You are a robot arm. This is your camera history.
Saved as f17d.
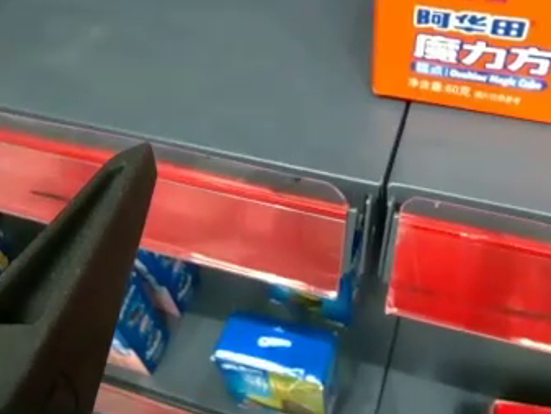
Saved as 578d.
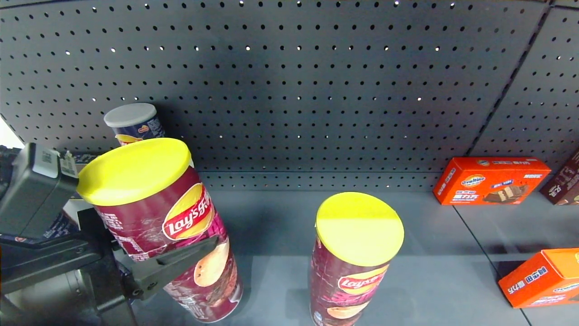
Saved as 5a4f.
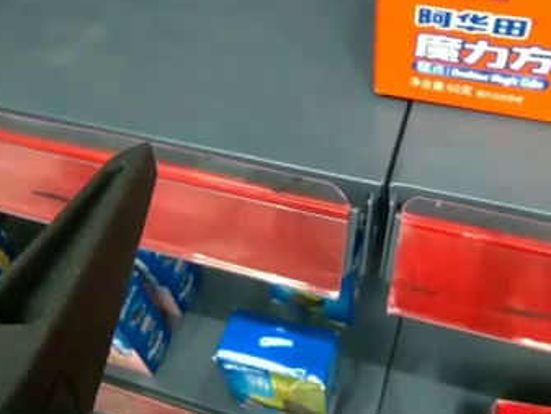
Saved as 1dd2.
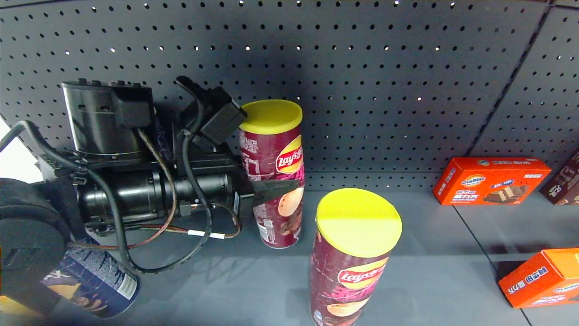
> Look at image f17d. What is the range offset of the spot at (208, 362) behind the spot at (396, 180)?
About 36.4 centimeters.
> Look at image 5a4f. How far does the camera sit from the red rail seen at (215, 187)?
Around 21.0 centimeters.
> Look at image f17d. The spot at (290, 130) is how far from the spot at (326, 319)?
~36.4 centimeters
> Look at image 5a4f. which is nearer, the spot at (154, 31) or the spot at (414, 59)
The spot at (414, 59) is in front.
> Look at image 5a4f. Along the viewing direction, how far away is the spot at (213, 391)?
It's 53.8 centimeters away.
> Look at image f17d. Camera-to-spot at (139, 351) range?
53.2 centimeters.
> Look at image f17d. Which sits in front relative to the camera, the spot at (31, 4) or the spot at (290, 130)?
The spot at (290, 130) is nearer the lens.
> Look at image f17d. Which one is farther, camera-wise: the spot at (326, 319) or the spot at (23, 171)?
The spot at (326, 319), by depth.
